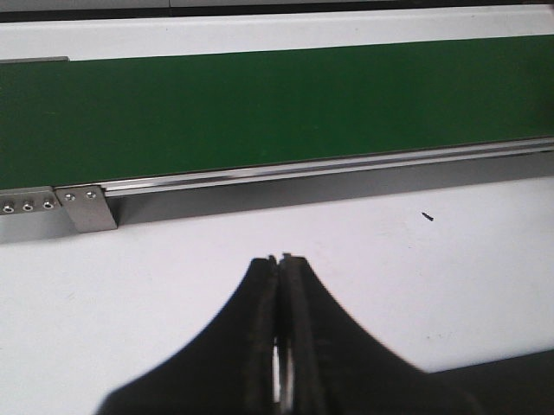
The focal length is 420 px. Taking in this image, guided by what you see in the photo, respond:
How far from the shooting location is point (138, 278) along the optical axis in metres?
0.368

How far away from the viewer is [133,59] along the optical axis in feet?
1.389

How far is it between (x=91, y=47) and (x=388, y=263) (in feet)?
1.429

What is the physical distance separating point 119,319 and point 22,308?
0.079 m

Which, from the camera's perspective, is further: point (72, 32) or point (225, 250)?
point (72, 32)

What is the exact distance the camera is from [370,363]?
2.76 inches

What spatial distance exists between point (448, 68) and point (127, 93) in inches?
12.97

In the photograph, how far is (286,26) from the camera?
0.593m

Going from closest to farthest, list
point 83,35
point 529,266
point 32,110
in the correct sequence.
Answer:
point 32,110 < point 529,266 < point 83,35

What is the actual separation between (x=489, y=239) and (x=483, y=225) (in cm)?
1.7

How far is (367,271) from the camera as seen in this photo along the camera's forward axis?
0.391 metres

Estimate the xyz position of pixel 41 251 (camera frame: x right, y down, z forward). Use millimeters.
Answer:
(-207, 55, 375)

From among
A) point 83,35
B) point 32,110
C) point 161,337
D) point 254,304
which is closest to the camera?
point 254,304

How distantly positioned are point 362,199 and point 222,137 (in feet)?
0.523

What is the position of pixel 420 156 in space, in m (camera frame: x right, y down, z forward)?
(0.131, -0.029, 0.391)

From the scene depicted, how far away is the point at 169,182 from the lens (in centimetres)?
35.3

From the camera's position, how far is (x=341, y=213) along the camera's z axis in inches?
16.69

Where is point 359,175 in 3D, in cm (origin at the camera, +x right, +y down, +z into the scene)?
(8.8, -1.3, 45.4)

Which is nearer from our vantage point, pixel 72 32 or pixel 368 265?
pixel 368 265

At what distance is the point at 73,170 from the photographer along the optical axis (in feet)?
1.126

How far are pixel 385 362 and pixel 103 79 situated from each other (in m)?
0.404

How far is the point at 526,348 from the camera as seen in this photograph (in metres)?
0.363
